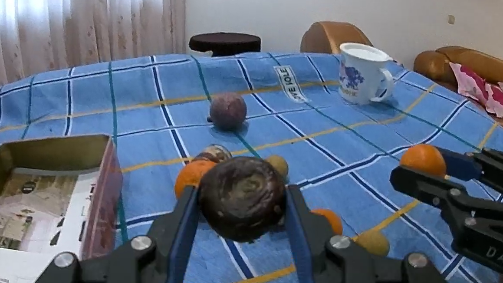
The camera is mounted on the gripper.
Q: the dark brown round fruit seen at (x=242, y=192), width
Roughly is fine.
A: 4 centimeters
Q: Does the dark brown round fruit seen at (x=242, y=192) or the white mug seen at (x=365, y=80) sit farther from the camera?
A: The white mug
